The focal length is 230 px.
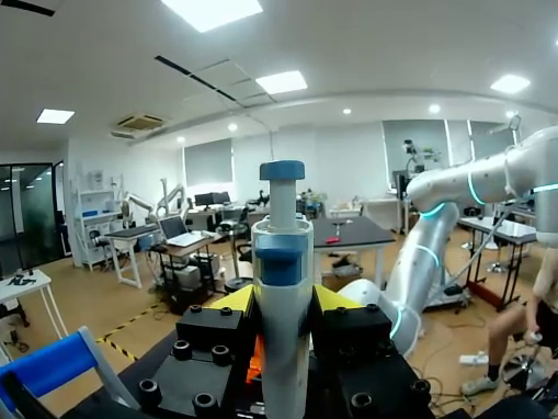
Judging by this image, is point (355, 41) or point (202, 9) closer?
point (202, 9)

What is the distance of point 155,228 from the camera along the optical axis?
3127 millimetres

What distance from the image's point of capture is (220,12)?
4.031 feet

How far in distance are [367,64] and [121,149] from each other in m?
5.098

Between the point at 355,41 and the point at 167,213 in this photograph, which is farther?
the point at 167,213

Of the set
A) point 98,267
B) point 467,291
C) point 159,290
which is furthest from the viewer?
point 98,267

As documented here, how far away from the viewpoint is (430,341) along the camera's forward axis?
1.289 metres

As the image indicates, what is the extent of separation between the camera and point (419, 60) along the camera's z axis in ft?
6.531

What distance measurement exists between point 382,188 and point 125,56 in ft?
16.567

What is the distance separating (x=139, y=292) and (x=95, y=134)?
10.784ft

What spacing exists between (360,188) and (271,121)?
2.366 metres

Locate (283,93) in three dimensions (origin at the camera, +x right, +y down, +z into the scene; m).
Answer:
(0.064, -1.793, 3.304)

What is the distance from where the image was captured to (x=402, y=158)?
4.561 m

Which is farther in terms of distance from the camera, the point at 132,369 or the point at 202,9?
the point at 202,9

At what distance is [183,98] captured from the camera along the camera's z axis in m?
2.924

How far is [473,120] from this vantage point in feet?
12.242

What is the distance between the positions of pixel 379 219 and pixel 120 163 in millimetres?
5885

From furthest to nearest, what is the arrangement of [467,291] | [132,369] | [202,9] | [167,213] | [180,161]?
[180,161] → [167,213] → [467,291] → [202,9] → [132,369]

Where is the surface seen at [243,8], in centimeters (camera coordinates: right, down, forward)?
(-26.7, -147.0, 121.8)

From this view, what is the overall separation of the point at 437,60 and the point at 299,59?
1725 mm

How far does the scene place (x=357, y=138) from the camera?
15.547ft

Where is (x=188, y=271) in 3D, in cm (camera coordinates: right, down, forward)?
(-108.1, 74.4, 256.2)

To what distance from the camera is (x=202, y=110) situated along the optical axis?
358.0 centimetres
